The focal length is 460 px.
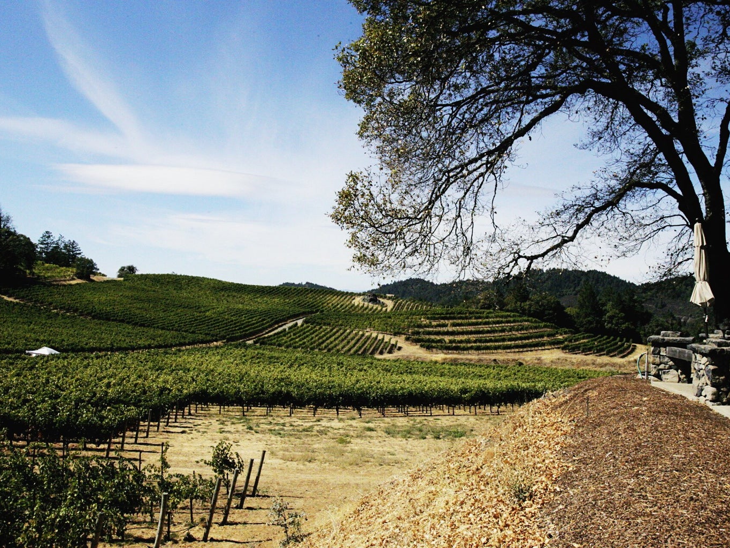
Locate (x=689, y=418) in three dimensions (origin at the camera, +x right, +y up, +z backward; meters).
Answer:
(4.86, -2.17, -6.79)

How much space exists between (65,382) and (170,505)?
21.4m

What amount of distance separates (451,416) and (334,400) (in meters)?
8.21

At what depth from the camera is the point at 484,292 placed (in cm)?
776

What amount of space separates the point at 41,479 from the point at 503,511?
33.6 feet

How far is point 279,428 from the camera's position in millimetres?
25020

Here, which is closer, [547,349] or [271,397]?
[271,397]

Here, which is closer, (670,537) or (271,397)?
(670,537)

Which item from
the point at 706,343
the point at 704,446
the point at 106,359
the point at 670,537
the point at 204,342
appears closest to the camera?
the point at 670,537

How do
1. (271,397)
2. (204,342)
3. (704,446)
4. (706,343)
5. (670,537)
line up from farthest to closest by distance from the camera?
(204,342)
(271,397)
(706,343)
(704,446)
(670,537)

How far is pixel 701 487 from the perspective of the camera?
16.0ft

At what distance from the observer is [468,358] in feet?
205

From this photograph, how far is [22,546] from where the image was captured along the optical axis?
28.1 ft

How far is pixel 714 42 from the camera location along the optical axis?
30.3ft

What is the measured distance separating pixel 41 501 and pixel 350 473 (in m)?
9.62

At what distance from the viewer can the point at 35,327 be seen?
56.4 m

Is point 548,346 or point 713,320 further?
point 548,346

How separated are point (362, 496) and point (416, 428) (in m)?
16.3

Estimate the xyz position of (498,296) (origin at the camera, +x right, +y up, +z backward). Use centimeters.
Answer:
(225, -38, -771)

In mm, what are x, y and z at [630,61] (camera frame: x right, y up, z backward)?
(4929, 3929, -8424)

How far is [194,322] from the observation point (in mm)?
73792

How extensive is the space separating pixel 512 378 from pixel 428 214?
42.9 metres

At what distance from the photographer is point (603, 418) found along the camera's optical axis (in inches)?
313
